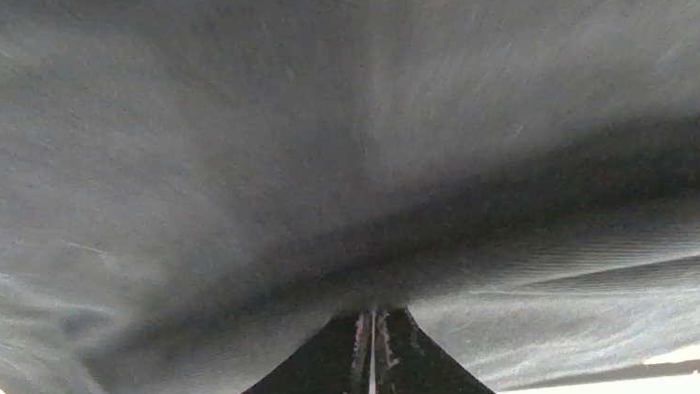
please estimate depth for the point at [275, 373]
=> 88 mm
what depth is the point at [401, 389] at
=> 80 mm
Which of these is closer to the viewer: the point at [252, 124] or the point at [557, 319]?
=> the point at [252, 124]
